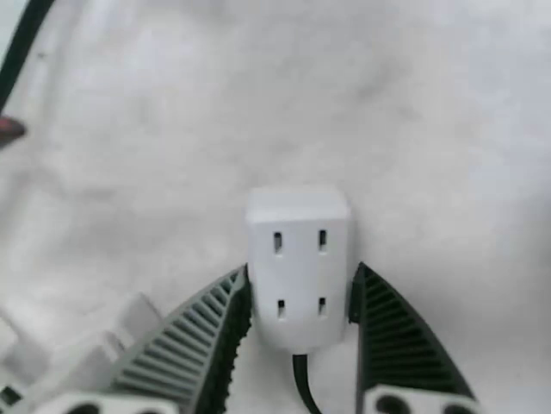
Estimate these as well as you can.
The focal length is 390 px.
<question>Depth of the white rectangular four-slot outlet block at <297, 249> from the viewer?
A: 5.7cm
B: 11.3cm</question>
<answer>B</answer>
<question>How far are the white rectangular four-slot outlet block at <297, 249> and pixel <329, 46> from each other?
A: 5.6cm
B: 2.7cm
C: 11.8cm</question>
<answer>A</answer>
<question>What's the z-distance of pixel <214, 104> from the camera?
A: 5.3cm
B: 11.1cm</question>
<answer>B</answer>
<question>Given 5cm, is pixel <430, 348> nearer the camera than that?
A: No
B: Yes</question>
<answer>A</answer>
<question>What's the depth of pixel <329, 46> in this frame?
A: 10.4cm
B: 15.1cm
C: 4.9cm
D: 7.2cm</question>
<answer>A</answer>
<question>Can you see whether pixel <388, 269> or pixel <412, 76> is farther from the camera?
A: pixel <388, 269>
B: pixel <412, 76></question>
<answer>A</answer>
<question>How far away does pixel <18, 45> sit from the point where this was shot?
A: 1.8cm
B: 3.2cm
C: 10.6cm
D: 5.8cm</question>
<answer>C</answer>
